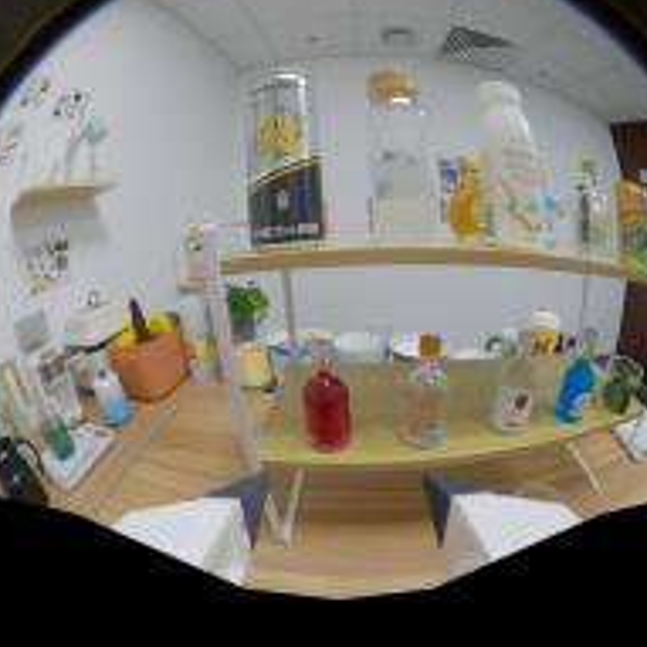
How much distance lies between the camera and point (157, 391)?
0.62 metres

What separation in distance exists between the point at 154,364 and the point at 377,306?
5.424ft

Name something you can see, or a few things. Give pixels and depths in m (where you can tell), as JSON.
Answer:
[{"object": "clear lidded jar", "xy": [398, 157]}, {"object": "tall black-and-yellow can", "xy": [279, 160], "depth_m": 0.174}, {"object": "orange pot", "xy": [147, 364], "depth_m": 0.589}, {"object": "blue bottle", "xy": [574, 387], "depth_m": 0.208}, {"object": "clear bottle", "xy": [425, 404]}, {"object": "wooden worktop", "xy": [164, 469], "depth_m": 0.410}]

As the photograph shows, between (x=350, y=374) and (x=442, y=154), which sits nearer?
(x=350, y=374)

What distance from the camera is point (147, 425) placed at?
53.3 centimetres

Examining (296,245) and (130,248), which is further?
(130,248)

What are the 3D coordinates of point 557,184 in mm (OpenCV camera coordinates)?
(1818, -1134, 1565)

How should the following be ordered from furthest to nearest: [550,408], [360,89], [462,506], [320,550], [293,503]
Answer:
[360,89] > [293,503] > [320,550] > [550,408] > [462,506]

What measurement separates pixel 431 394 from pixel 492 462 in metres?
0.29

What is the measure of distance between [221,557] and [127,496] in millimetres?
444

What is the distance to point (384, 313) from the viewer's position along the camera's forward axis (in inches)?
81.05

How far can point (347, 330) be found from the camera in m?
2.13

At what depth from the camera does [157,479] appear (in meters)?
0.38

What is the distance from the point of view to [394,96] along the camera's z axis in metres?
0.16

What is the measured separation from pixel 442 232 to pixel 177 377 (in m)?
1.81

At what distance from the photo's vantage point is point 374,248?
174 millimetres

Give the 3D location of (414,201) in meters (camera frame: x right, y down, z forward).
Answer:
(0.061, -0.084, 0.183)

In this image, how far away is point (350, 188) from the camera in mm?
1830
